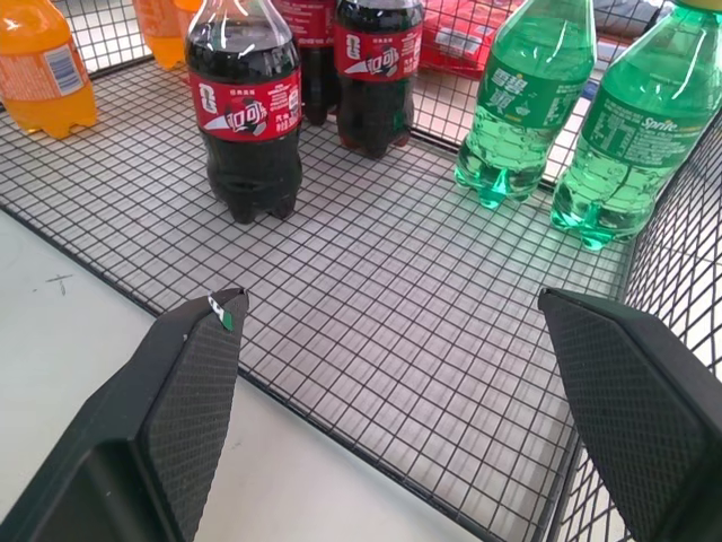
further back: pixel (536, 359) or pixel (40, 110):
pixel (40, 110)
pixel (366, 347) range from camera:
24.4 centimeters
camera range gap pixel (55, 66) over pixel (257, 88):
8.5 centimeters
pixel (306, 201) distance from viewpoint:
33.1 centimeters
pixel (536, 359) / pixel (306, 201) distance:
19.0 centimeters
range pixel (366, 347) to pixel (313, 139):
21.7 centimeters
